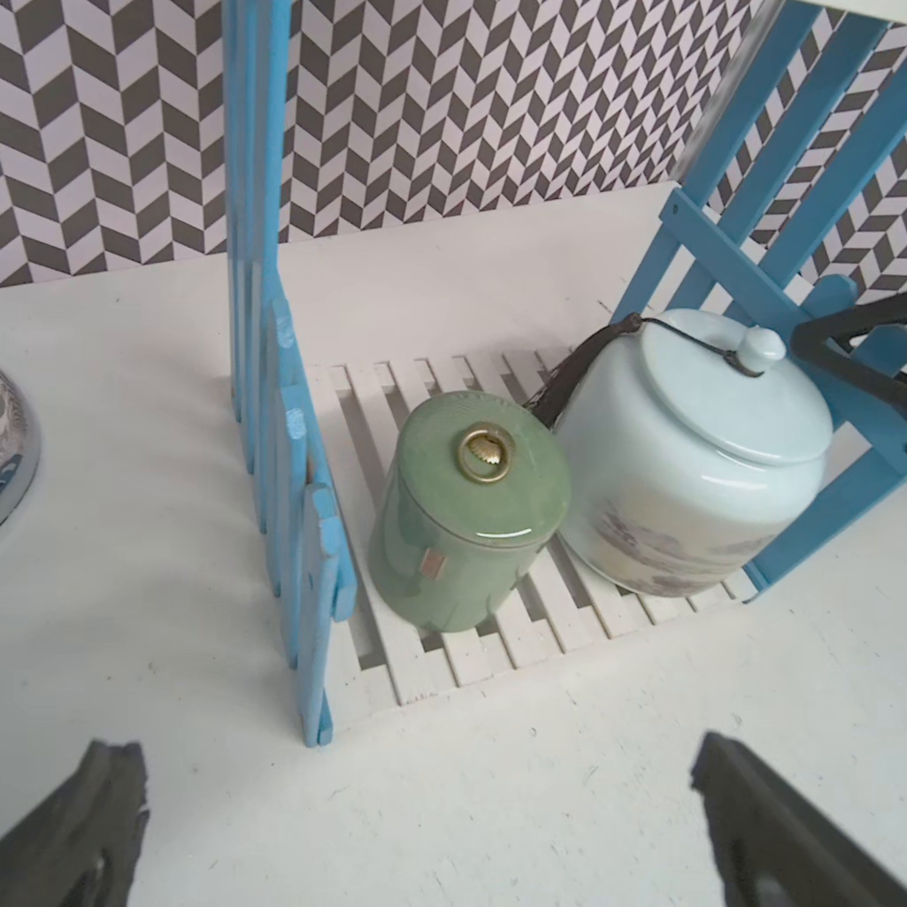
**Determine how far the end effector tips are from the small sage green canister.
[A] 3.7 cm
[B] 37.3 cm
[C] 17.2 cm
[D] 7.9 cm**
C

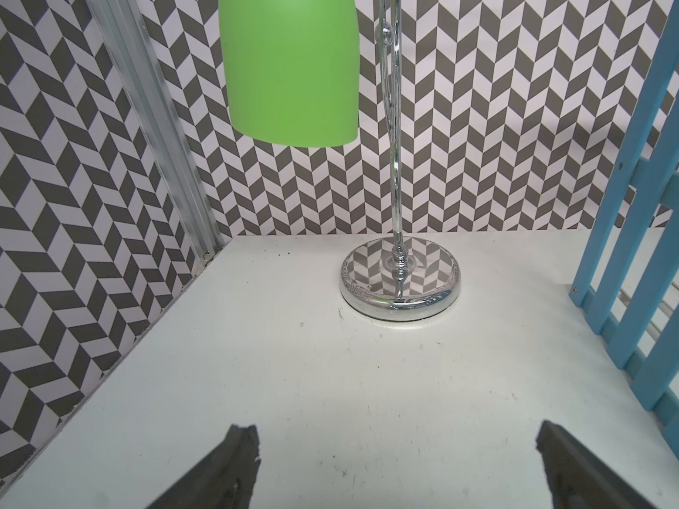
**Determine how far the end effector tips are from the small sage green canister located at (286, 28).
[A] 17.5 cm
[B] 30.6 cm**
A

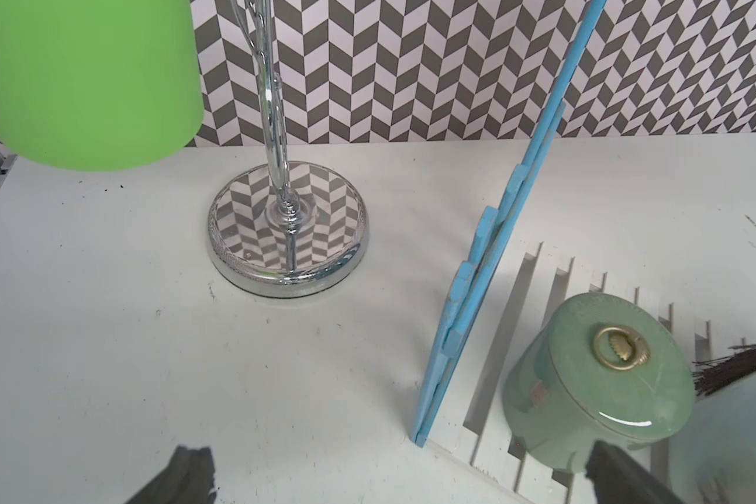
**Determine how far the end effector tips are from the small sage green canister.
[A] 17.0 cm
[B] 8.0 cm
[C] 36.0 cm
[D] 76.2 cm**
A

